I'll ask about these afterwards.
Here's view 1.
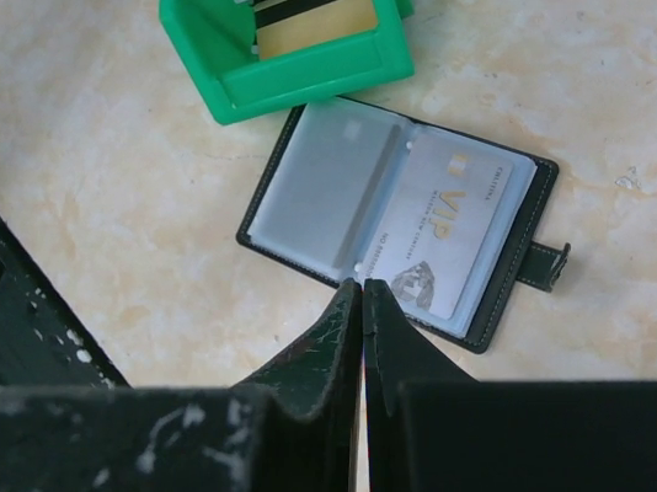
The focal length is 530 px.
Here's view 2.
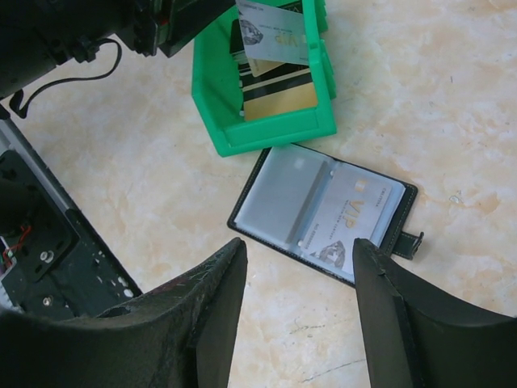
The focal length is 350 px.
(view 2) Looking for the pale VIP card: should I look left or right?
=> right
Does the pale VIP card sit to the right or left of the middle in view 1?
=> right
